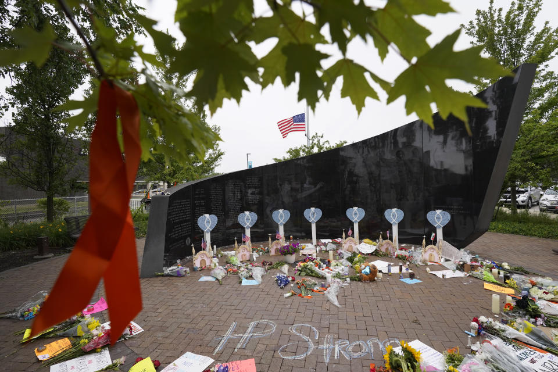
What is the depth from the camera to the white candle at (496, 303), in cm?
467.2
